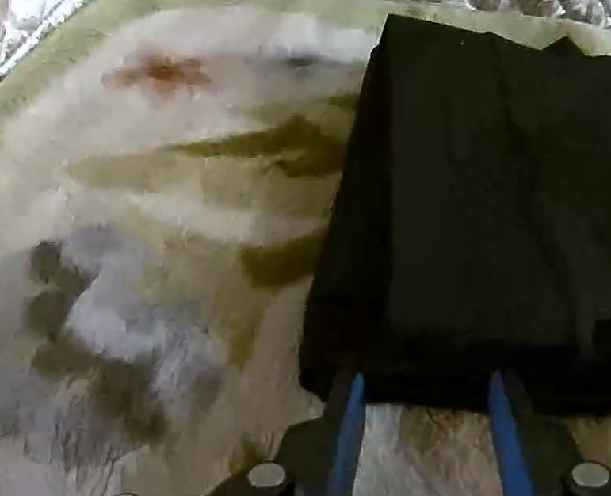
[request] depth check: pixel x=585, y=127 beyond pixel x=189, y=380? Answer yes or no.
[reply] yes
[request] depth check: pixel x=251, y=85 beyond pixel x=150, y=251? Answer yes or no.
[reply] yes
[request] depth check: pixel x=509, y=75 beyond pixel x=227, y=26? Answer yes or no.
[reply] no
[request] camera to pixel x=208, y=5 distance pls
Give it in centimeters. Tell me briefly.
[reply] I'd estimate 32.1 centimeters.
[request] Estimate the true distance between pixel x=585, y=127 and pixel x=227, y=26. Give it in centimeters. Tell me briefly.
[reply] Best guess: 23.3 centimeters.
